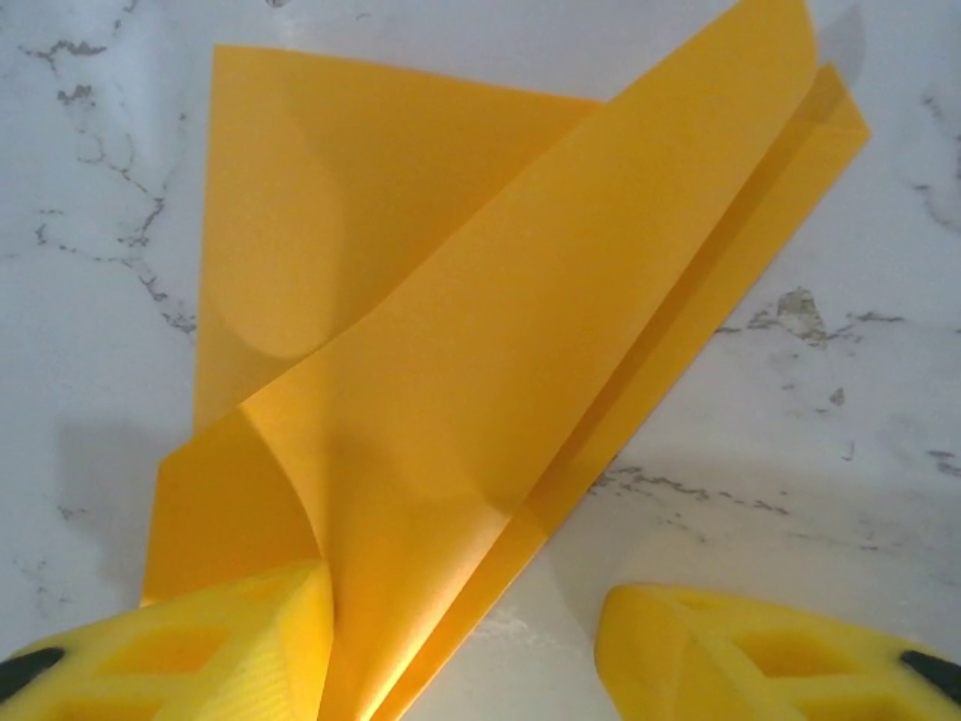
Under 10 cm from my fingertips to the paper at (466, 278)? True or false?
True
